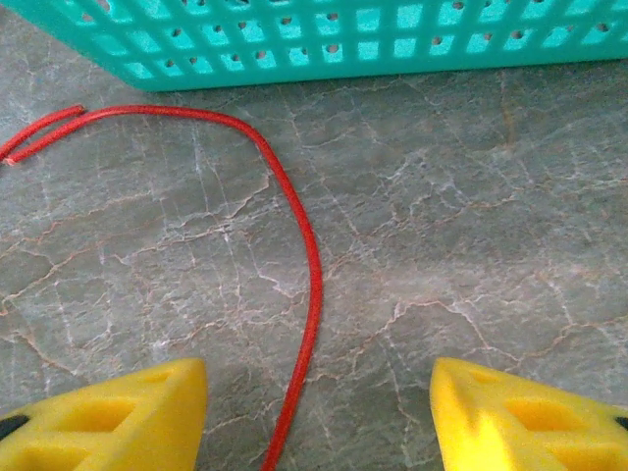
[INFO] gripper advance to level with the teal basket at column 294, row 39: 5.1 cm
[INFO] the teal basket at column 294, row 39 lateral offset from jaws: left 0.7 cm
[INFO] the teal basket at column 294, row 39 vert. offset from the gripper's centerline, wrist cam: up 7.4 cm
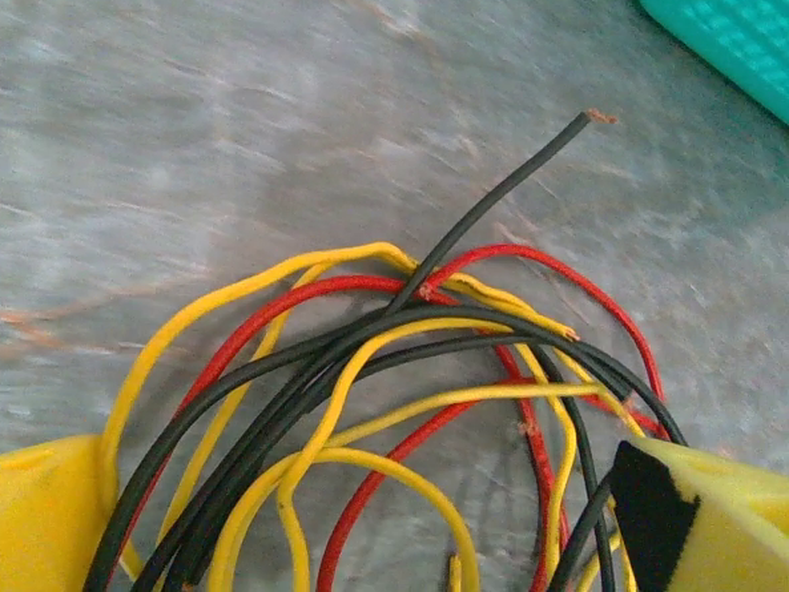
[INFO] gripper advance to level with the green basket at column 723, row 20: 14.2 cm
[INFO] the green basket at column 723, row 20 lateral offset from jaws: right 12.9 cm
[INFO] the green basket at column 723, row 20 vert. offset from the gripper's centerline, wrist cam: up 7.3 cm
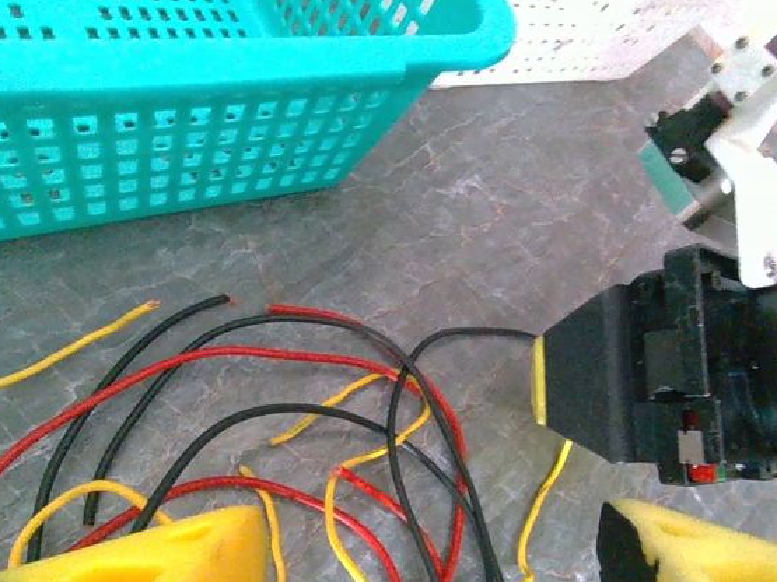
[INFO] gripper advance to level with the teal basket at column 193, row 116: 11.1 cm
[INFO] the teal basket at column 193, row 116 lateral offset from jaws: left 7.4 cm
[INFO] the teal basket at column 193, row 116 vert. offset from the gripper's centerline, wrist cam: up 5.7 cm
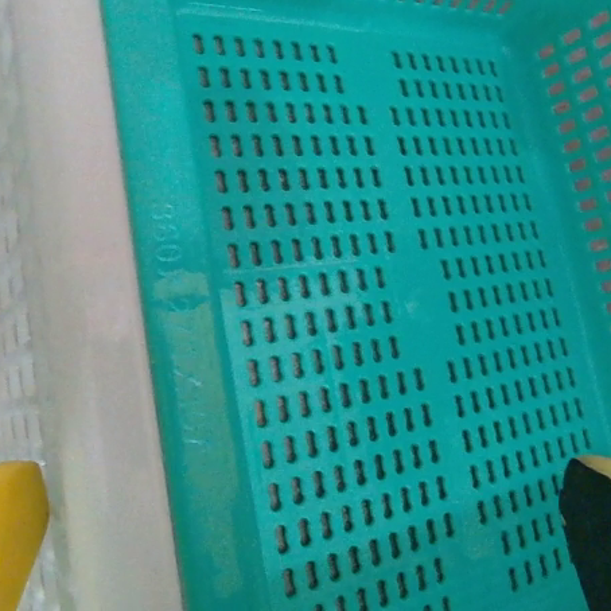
[INFO] gripper advance to level with the green basket at column 139, row 234: 1.3 cm
[INFO] the green basket at column 139, row 234 lateral offset from jaws: left 2.7 cm
[INFO] the green basket at column 139, row 234 vert. offset from the gripper's centerline, wrist cam: up 4.2 cm
